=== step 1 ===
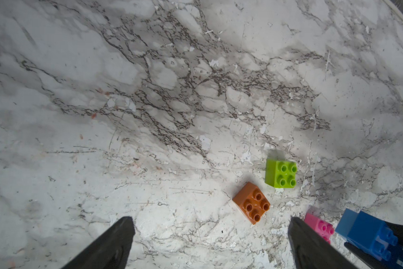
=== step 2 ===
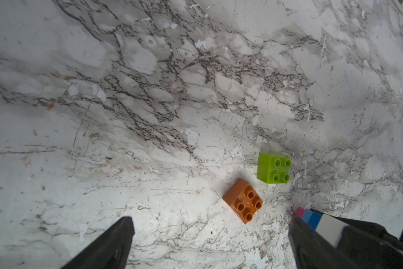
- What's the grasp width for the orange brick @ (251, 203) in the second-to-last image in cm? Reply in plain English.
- The real width of the orange brick @ (251, 203) in the second-to-last image is roughly 3.2cm.
